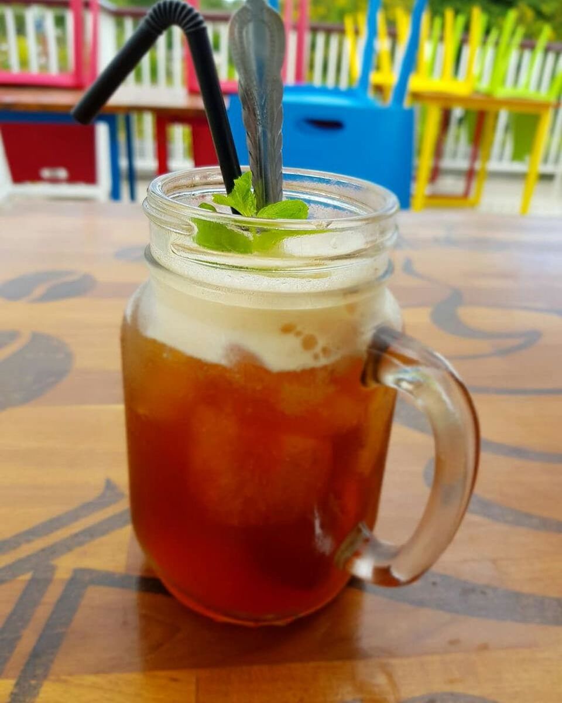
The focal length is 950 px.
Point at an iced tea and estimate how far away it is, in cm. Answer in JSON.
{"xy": [250, 474], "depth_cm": 27.8}
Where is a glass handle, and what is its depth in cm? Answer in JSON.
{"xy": [449, 460], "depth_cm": 26.9}
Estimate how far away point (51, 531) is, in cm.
32.7
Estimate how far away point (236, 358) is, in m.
0.269
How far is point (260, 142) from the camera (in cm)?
26.7
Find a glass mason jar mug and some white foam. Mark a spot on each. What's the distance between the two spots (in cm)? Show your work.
Glass mason jar mug: pixel (280, 400), depth ≈ 27.1 cm
White foam: pixel (261, 318), depth ≈ 26.6 cm
Difference across the image ≈ 2.4 cm
Depth difference = 27.1 - 26.6 = 0.5 cm
Straight-line distance = √(difference across the image² + depth difference²) = √(2.4² + 0.5²) = 2.5 cm
